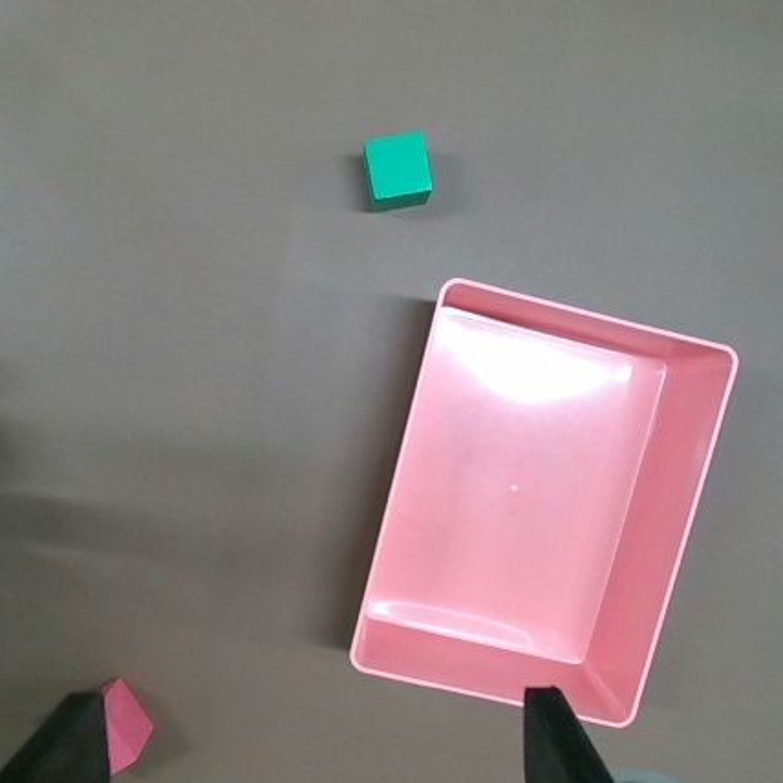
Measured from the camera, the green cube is 0.576 m away.
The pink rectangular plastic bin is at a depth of 0.651 m.
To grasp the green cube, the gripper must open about 0.049 m.
